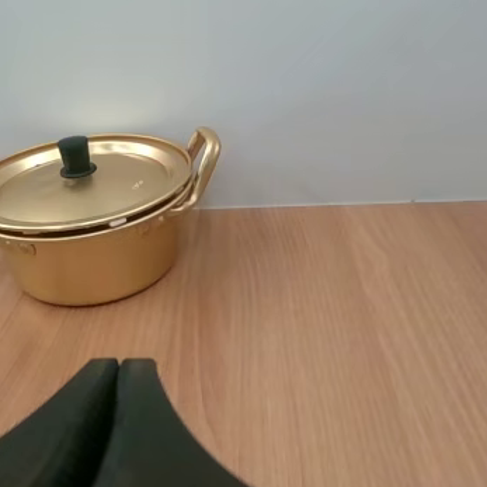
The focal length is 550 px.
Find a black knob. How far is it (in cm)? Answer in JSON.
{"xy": [76, 159], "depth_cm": 38.9}
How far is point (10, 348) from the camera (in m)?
0.354
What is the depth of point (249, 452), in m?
0.266
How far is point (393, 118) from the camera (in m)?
0.441
